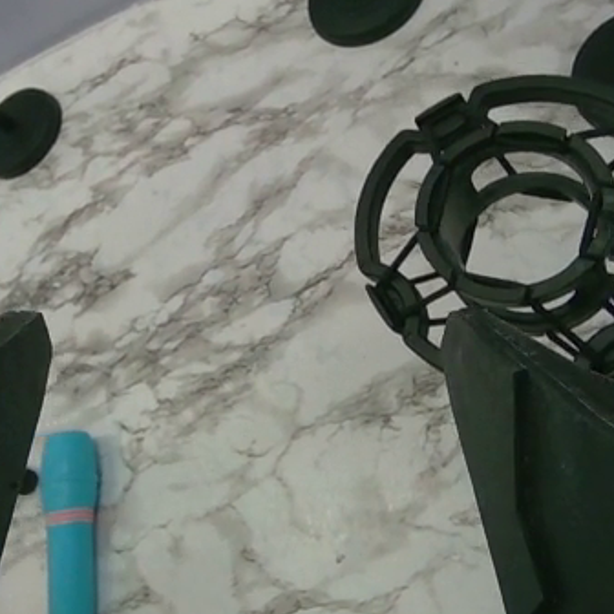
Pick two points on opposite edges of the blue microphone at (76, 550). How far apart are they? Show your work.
Actual size: about 3.4 cm
Edge pixels: (48, 550), (94, 550)
Size in the image = 94 - 48 = 46 px
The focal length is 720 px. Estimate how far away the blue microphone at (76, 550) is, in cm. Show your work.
Distance from the camera = focal length * actual size / size in the image = 720 * 3.4 / 46 = 53.2 cm
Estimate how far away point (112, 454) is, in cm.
58.9
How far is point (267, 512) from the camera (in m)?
0.513
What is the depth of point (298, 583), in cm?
48.5
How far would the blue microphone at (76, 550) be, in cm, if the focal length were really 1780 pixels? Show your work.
Distance from the camera = focal length * actual size / size in the image = 1780 * 3.4 / 46 = 131.6 cm
